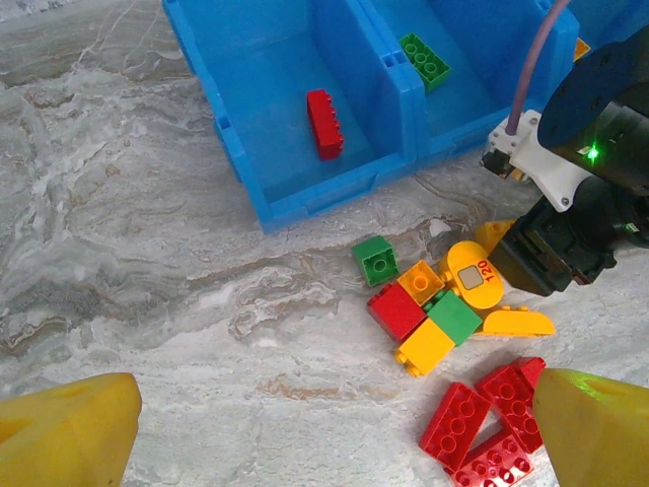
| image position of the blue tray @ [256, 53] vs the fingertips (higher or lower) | Higher |
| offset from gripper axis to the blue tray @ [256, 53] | Left: 3.6 inches; up: 2.9 inches |
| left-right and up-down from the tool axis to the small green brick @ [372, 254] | Right: 1.4 inches; down: 3.6 inches |
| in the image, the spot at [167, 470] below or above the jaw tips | Below |
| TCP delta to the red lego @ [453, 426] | Right: 4.0 inches; down: 8.2 inches; forward: 6.5 inches |
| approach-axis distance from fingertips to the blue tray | 17.0 inches |
